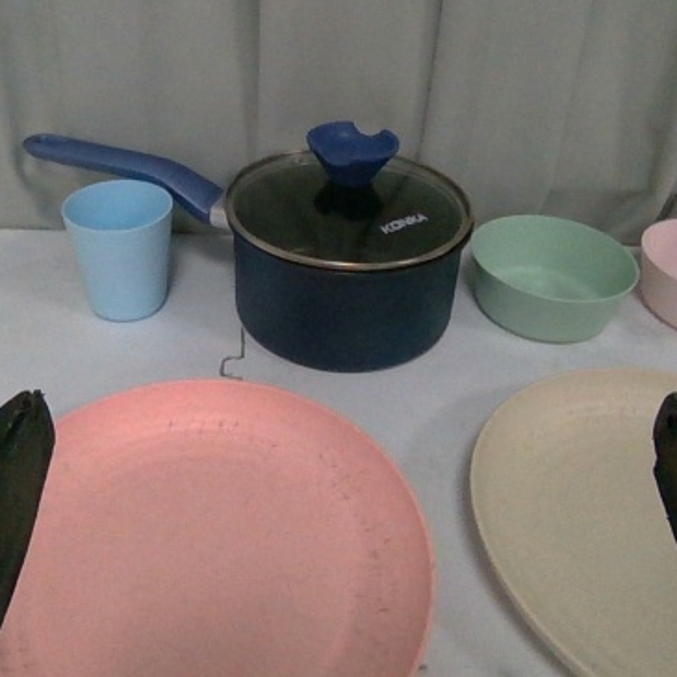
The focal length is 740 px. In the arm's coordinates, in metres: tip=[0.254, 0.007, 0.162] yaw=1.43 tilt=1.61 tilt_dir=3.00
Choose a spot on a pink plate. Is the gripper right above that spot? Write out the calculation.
Pink plate: pixel (217, 531)
Spot straight below the gripper: below the picture
Error right in the picture: about -0.026 m
Error up in the picture: about 0.192 m
Picture right, in the arm's axes = (cos(yaw), sin(yaw)) = (cos(1.43), sin(1.43)) = (0.140, 0.990)
Picture up, in the arm's axes = (-sin(yaw), cos(yaw)) = (-0.990, 0.140)
Move = error right * picture right + error up * picture up = -0.026 * (0.140, 0.990) + 0.192 * (-0.990, 0.140) = (-0.194, 0.001) m
Goal = tip + move = (0.254, 0.007) + (-0.194, 0.001) = (0.060, 0.008) m
Length of the move = sqrt((-0.194)^2 + 0.001^2) = 0.194 m
Lined up (within 0.02 m)? 0.194 >= 0.02, so no
